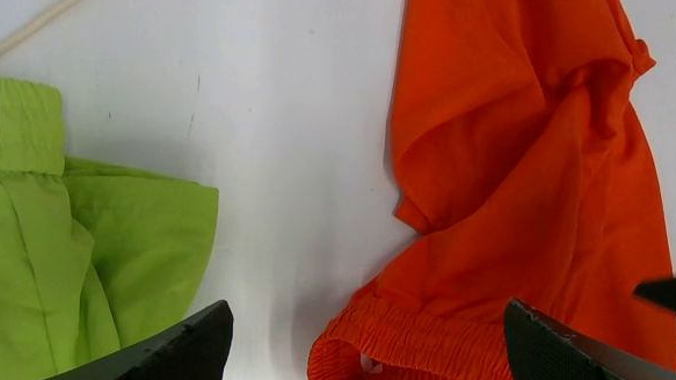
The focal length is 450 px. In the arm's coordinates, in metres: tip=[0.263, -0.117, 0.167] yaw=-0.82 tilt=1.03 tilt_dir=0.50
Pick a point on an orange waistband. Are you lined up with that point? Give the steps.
Orange waistband: pixel (426, 379)
Going straight down, the gripper lands at: (278, 299)
Offset right in the picture ≈ 0.074 m
Offset up in the picture ≈ -0.046 m
Picture right, in the arm's axes = (cos(yaw), sin(yaw)) = (cos(-0.82), sin(-0.82)) = (0.682, -0.731)
Picture up, in the arm's axes = (-sin(yaw), cos(yaw)) = (0.731, 0.682)
Move = offset right × picture right + offset up × picture up = 0.074 × (0.682, -0.731) + (-0.046) × (0.731, 0.682) = (0.017, -0.085) m
New position = tip + move = (0.263, -0.117) + (0.017, -0.085) = (0.280, -0.202) m
Length of the move = √(0.017² + (-0.085)²) = 0.087 m
Lined up (within 0.02 m)? 0.087 ≥ 0.02, so no
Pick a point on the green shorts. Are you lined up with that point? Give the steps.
Green shorts: pixel (89, 275)
Going straight down, the gripper lands at: (278, 299)
Offset right in the picture ≈ -0.102 m
Offset up in the picture ≈ 0.013 m
Picture right, in the arm's axes = (cos(yaw), sin(yaw)) = (cos(-0.82), sin(-0.82)) = (0.682, -0.731)
Picture up, in the arm's axes = (-sin(yaw), cos(yaw)) = (0.731, 0.682)
Move = offset right × picture right + offset up × picture up = -0.102 × (0.682, -0.731) + 0.013 × (0.731, 0.682) = (-0.060, 0.083) m
New position = tip + move = (0.263, -0.117) + (-0.060, 0.083) = (0.203, -0.034) m
Length of the move = √((-0.060)² + 0.083²) = 0.102 m
Lined up (within 0.02 m)? 0.102 ≥ 0.02, so no
